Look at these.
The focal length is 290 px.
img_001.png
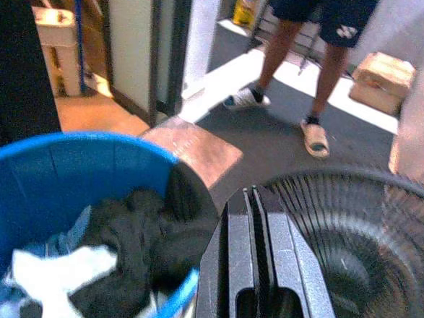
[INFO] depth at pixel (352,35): 104.0 cm
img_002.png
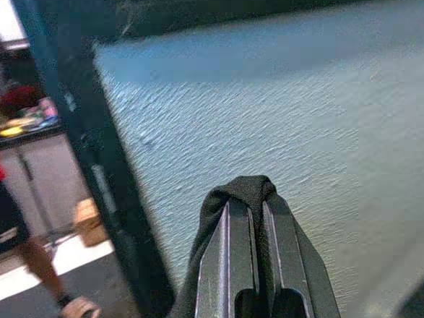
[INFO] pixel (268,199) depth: 9.1 cm
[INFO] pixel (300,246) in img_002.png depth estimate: 7.8 cm
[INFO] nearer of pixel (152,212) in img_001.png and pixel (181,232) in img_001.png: pixel (181,232) in img_001.png
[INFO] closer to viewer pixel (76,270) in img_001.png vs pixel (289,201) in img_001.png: pixel (289,201) in img_001.png
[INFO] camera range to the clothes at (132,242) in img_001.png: 35.8 cm
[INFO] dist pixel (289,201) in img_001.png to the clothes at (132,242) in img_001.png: 19.5 cm
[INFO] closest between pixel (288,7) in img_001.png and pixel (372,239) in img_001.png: pixel (372,239) in img_001.png
